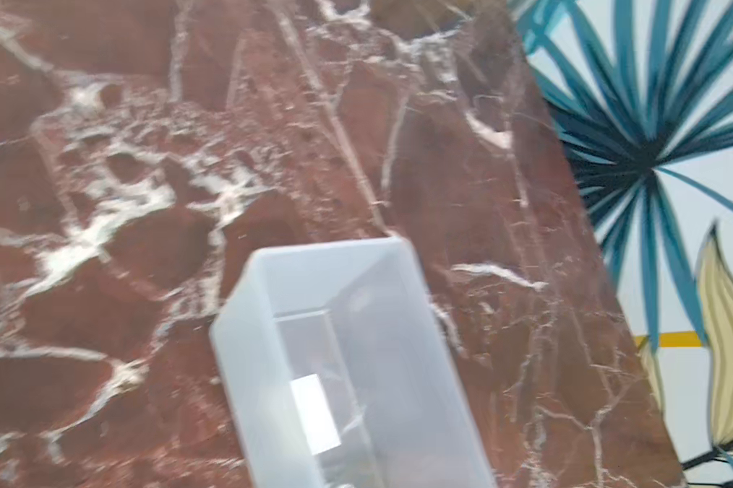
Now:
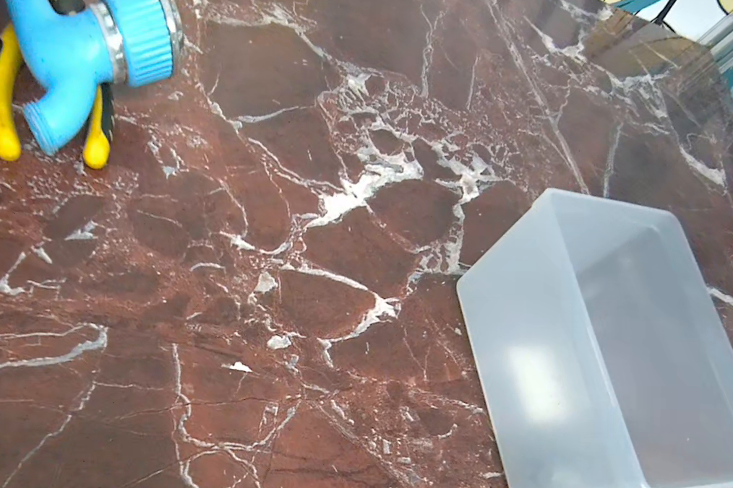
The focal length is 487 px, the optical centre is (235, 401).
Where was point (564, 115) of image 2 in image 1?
[342, 97]
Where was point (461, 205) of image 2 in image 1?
[220, 230]
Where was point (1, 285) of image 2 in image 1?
out of view
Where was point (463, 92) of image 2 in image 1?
[222, 87]
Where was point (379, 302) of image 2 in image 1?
[118, 370]
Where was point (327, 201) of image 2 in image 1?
[48, 259]
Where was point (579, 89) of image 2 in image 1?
[361, 62]
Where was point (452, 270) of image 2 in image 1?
[208, 310]
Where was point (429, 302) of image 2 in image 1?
[181, 355]
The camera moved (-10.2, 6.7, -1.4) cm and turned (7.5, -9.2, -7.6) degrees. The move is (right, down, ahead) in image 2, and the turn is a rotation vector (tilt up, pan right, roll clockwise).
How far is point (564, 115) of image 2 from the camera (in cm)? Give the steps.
Match in image 1: (342, 97)
Lens distortion: small, but non-square pixels can throw off triangulation
Depth by eye ≈ 41.4 cm
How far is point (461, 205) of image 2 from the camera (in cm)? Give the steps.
Match in image 1: (220, 230)
Lens distortion: small, but non-square pixels can throw off triangulation
Depth by eye ≈ 33.1 cm
